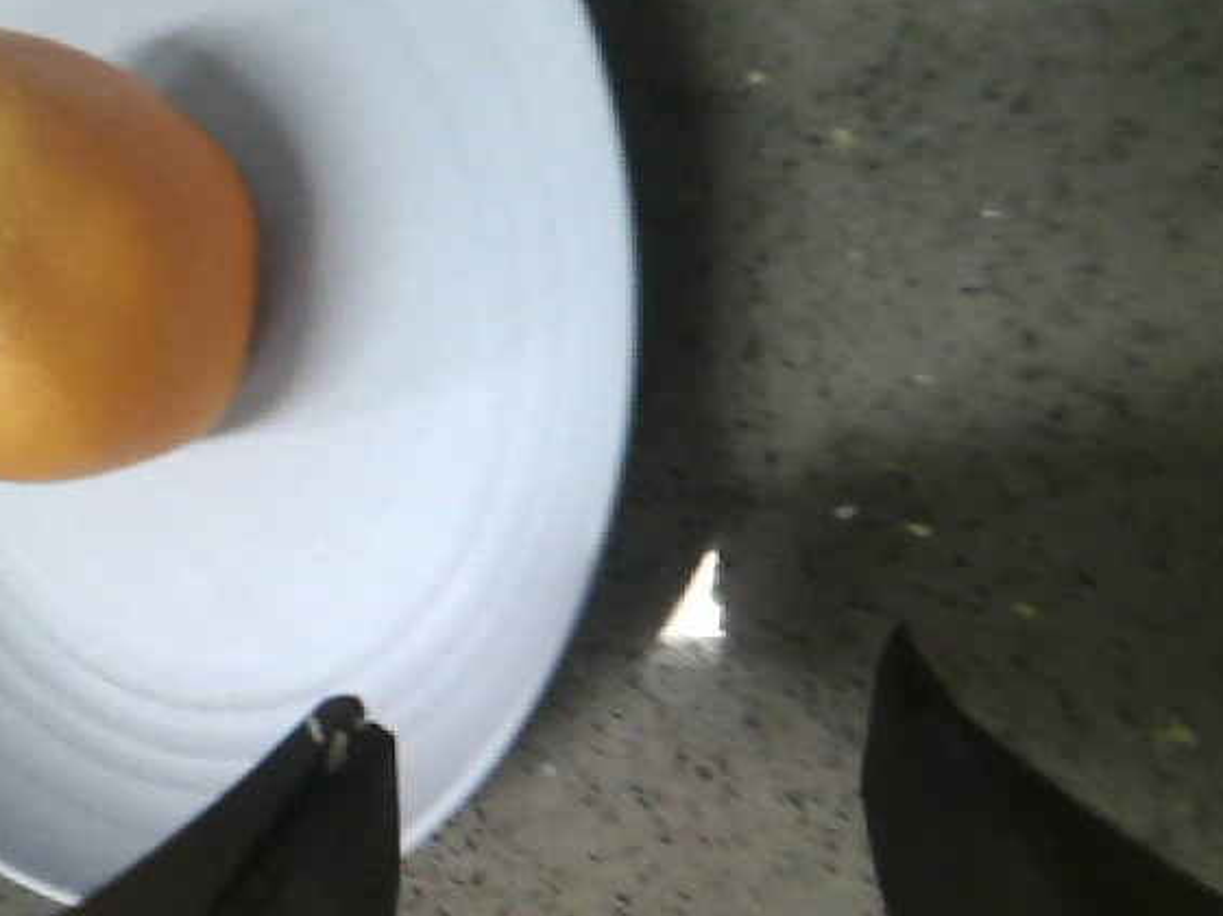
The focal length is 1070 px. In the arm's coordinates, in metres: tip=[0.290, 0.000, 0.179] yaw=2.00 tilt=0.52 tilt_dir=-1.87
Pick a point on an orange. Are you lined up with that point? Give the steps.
Orange: pixel (81, 225)
Spot straight below the gripper: (779, 655)
Gap right in the picture ≈ -0.091 m
Gap up in the picture ≈ 0.070 m
Picture right, in the arm's axes = (cos(yaw), sin(yaw)) = (cos(2.00), sin(2.00)) = (-0.416, 0.909)
Picture up, in the arm's axes = (-sin(yaw), cos(yaw)) = (-0.909, -0.416)
Move = gap right × picture right + gap up × picture up = -0.091 × (-0.416, 0.909) + 0.070 × (-0.909, -0.416) = (-0.026, -0.112) m
Goal = tip + move = (0.290, 0.000) + (-0.026, -0.112) = (0.264, -0.112) m
Distance to move = √((-0.026)² + (-0.112)²) = 0.115 m
Lined up (within 0.02 m)? 0.115 ≥ 0.02, so no
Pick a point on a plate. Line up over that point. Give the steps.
Plate: pixel (382, 535)
Spot straight below the gripper: (779, 655)
Gap right in the picture ≈ -0.075 m
Gap up in the picture ≈ 0.020 m
Picture right, in the arm's axes = (cos(yaw), sin(yaw)) = (cos(2.00), sin(2.00)) = (-0.416, 0.909)
Picture up, in the arm's axes = (-sin(yaw), cos(yaw)) = (-0.909, -0.416)
Move = gap right × picture right + gap up × picture up = -0.075 × (-0.416, 0.909) + 0.020 × (-0.909, -0.416) = (0.013, -0.076) m
Goal = tip + move = (0.290, 0.000) + (0.013, -0.076) = (0.303, -0.076) m
Distance to move = √(0.013² + (-0.076)²) = 0.077 m
Lined up already (within 0.02 m)? 0.077 ≥ 0.02, so no
